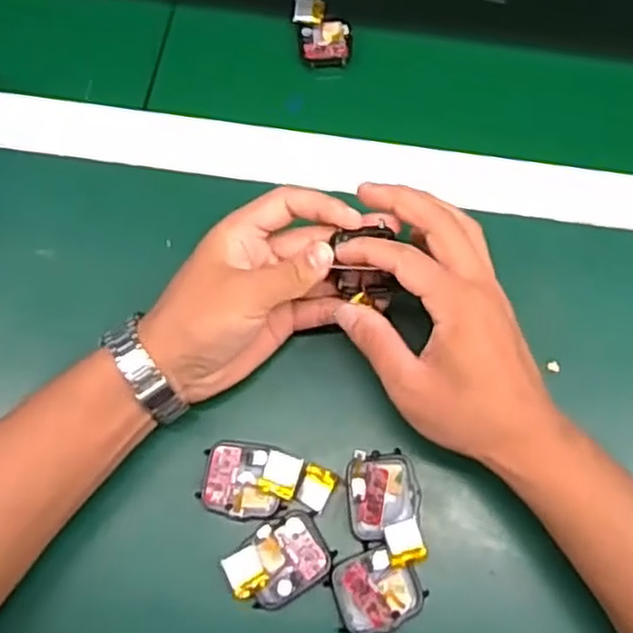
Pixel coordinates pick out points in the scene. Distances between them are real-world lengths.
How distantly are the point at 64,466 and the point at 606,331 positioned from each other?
0.315m

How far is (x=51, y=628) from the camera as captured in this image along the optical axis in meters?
0.390

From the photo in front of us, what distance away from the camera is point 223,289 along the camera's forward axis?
14.43 inches

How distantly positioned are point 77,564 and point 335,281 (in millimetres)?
196

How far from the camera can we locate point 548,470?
13.67 inches

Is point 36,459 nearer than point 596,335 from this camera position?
Yes

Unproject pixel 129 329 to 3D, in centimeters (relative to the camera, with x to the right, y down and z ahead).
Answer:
(-9.7, 0.5, 38.7)

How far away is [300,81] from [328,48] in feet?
0.102

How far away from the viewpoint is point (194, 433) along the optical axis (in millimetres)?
415

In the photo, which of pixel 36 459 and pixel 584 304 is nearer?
pixel 36 459

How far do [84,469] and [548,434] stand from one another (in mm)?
229

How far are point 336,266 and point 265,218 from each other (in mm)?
46

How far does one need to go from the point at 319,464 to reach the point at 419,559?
0.072 meters

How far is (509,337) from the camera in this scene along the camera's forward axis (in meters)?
0.353

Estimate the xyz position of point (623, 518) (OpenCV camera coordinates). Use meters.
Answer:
(0.144, 0.093, 0.343)

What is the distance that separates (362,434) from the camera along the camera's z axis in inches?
16.47

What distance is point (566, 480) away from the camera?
346 millimetres

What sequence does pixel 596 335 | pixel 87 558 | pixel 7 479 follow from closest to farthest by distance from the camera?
pixel 7 479, pixel 87 558, pixel 596 335

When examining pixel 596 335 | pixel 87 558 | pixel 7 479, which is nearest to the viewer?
pixel 7 479

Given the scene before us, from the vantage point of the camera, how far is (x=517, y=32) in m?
1.052

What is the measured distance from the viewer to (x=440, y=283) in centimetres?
35.4

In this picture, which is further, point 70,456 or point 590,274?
point 590,274

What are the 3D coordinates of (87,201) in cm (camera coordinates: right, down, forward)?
(-15.1, -7.8, 48.5)
